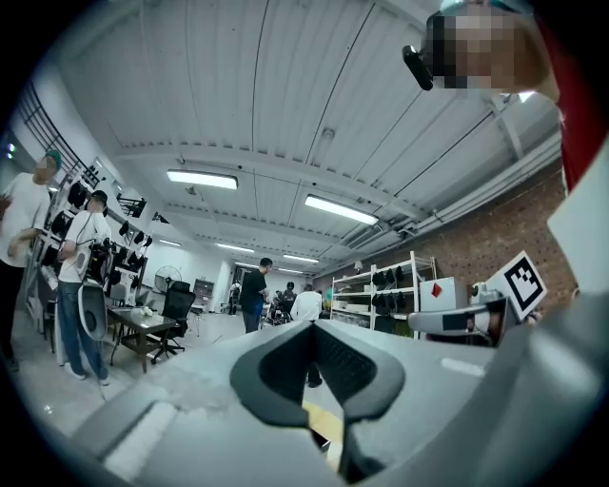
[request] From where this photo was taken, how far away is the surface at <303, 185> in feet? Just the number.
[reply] 7.0
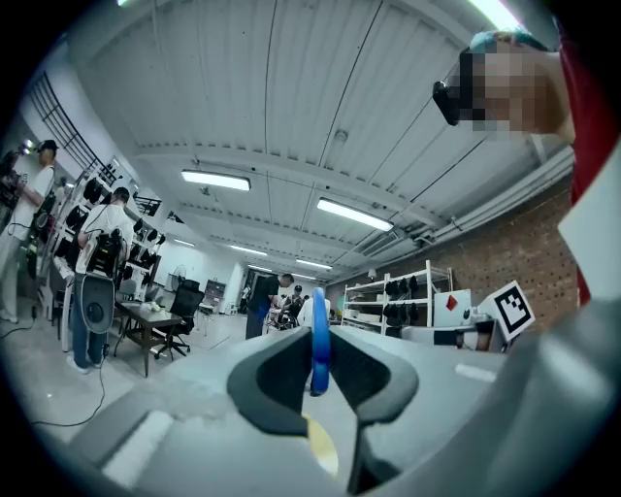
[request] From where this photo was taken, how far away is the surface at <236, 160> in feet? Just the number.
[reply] 5.1
